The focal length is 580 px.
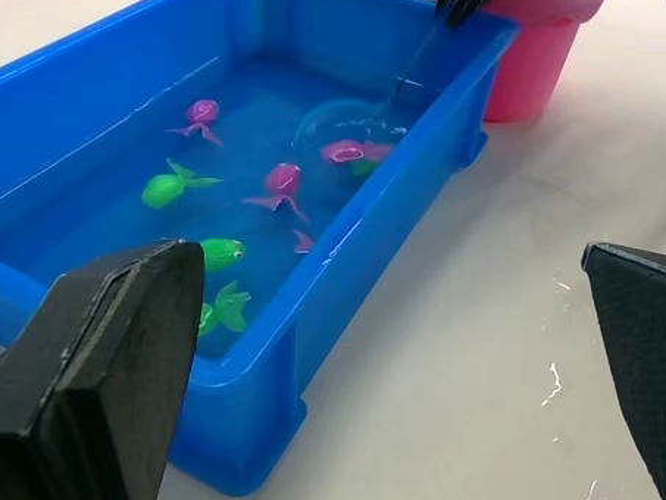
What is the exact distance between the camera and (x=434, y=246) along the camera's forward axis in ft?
0.96

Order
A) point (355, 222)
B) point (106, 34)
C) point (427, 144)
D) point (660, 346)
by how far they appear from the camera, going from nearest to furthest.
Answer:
point (660, 346) < point (355, 222) < point (427, 144) < point (106, 34)

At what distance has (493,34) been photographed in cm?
31.4

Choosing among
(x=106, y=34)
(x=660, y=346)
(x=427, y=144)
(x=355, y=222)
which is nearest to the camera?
(x=660, y=346)

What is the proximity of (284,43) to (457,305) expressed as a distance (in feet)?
0.73

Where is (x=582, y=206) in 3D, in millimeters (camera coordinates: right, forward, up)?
(145, 330, 25)

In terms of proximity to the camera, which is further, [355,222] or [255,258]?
[255,258]

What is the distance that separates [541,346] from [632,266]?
0.18 meters

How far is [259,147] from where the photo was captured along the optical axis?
328 mm

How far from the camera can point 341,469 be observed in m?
0.20

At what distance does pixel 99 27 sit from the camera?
0.958 feet

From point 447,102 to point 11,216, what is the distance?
20.7 cm

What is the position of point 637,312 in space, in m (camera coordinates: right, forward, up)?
(0.044, 0.081, -0.009)

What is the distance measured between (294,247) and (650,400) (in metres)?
0.21

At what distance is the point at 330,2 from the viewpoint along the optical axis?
35.8cm

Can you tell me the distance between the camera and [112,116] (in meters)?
0.31

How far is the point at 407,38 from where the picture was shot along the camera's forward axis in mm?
342

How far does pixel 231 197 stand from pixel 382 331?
0.345 ft

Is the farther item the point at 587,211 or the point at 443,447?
the point at 587,211

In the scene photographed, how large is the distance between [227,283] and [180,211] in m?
0.05

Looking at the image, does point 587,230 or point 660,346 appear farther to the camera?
point 587,230

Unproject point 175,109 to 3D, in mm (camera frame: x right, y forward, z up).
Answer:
(-93, 350, 82)

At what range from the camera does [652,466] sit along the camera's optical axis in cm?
7.5
